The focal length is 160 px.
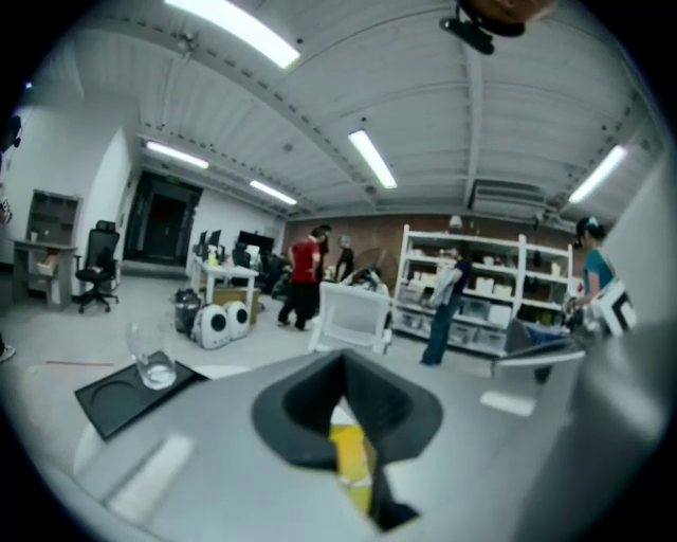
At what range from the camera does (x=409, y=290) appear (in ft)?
8.44

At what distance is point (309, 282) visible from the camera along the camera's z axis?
7.282 feet

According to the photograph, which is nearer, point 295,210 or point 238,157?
point 238,157

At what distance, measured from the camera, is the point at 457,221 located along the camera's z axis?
7.268 feet

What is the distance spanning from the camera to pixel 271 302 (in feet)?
10.66

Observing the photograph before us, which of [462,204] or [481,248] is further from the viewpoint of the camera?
[462,204]

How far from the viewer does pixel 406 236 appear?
2.70 metres

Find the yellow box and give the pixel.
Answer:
[349,454]

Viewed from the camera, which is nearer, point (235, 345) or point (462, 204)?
point (235, 345)

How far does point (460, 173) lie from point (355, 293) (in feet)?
8.93

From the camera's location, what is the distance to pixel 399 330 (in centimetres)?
282.6

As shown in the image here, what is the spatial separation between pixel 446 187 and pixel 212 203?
5532 millimetres

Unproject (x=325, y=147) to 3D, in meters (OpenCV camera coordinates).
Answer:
(-0.227, -1.871, 2.036)

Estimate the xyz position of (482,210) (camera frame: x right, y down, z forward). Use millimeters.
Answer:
(2726, -1185, 2335)

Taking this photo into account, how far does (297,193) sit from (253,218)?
168.5 cm

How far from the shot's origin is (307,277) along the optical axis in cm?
219.2

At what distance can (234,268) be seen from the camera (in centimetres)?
189.0

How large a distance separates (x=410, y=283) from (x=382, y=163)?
190.4 cm
